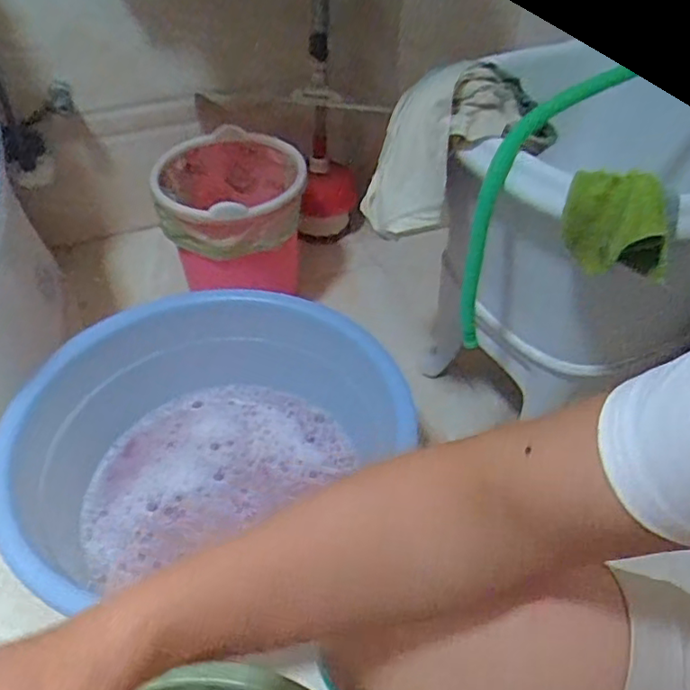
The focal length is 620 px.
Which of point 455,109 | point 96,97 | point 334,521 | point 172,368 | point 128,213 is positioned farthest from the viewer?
point 128,213

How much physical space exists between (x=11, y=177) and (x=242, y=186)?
16.25 inches

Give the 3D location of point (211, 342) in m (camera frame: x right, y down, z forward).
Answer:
(-0.207, -0.003, 0.962)

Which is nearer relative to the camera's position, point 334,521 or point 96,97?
point 334,521

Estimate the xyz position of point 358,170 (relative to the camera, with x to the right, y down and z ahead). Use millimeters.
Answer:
(26, -349, 1245)

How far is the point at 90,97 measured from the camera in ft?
3.841

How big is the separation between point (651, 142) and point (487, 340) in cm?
32.5

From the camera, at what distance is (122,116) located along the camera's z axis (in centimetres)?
122.0

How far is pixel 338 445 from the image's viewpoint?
0.951 metres

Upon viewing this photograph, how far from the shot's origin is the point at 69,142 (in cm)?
120.3

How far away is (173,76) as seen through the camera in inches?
48.78

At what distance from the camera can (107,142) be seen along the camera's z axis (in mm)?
1248

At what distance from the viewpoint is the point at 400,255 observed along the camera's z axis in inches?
49.16

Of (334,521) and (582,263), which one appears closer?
(334,521)

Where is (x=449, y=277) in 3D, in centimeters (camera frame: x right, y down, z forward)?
(15.1, -9.7, 90.2)

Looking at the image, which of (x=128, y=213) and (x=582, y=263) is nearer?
(x=582, y=263)

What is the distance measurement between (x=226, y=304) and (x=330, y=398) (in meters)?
0.215

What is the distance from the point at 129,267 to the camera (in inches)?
52.68

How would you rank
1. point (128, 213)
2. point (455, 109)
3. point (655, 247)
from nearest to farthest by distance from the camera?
point (655, 247) → point (455, 109) → point (128, 213)

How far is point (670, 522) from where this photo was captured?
279 millimetres

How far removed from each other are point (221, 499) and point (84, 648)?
25.11 inches

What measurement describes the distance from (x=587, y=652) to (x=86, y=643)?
31.4 cm

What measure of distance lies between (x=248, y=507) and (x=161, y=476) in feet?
0.440
